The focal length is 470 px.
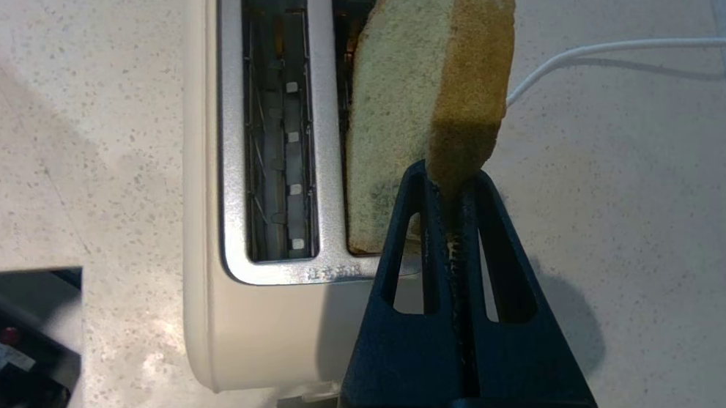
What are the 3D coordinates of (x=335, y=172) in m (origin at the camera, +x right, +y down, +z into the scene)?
(-0.012, -0.014, 0.216)

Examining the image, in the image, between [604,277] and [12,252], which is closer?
[12,252]

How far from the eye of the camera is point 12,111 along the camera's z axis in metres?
0.35

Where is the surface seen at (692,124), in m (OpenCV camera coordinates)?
(0.333, -0.080, 0.443)

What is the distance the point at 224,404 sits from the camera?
0.34 meters

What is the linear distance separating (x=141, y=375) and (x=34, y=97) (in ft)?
0.70

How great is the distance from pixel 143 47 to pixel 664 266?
487mm

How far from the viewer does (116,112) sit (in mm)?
362

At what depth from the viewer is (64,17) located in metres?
0.36

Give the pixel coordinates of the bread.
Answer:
[434, 80]

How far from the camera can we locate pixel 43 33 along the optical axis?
14.20 inches

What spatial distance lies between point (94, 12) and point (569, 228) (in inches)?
16.81

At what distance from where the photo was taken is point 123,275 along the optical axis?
348 mm

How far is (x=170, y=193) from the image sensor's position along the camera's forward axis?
36.0 cm

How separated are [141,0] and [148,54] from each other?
0.04 meters

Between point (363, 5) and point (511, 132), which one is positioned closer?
point (363, 5)

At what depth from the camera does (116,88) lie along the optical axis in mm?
364

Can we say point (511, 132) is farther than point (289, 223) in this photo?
Yes
